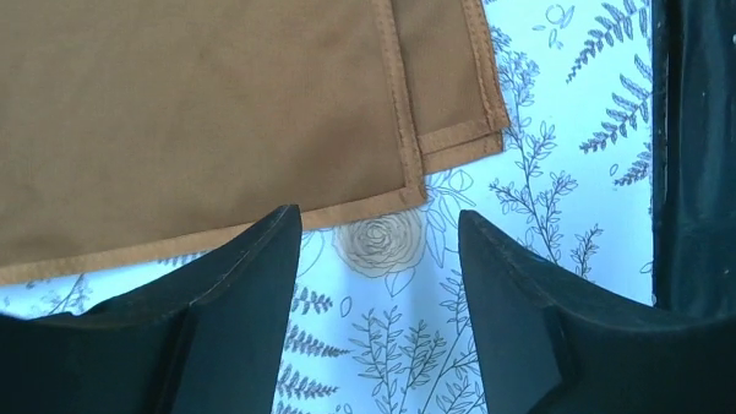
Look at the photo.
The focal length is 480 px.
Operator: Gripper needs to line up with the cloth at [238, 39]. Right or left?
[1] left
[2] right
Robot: [1]
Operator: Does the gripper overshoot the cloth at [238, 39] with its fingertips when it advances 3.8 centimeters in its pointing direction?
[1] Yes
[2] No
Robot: [2]
